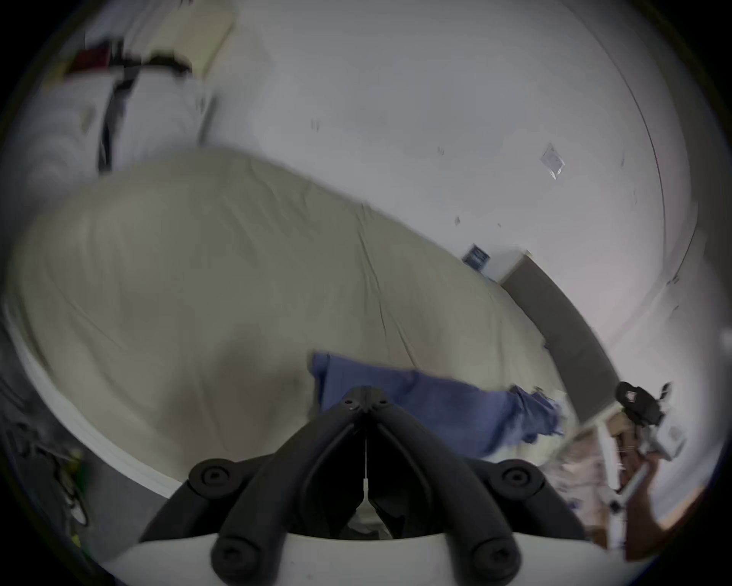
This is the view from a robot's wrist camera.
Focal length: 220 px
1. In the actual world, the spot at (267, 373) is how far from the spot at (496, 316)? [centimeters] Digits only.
96.5
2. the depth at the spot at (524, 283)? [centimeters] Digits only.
121.4
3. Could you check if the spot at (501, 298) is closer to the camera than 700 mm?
Nope
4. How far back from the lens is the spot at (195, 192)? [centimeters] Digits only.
37.7
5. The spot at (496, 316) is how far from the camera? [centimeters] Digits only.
87.9
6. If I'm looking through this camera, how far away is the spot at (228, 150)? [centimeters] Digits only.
67.8
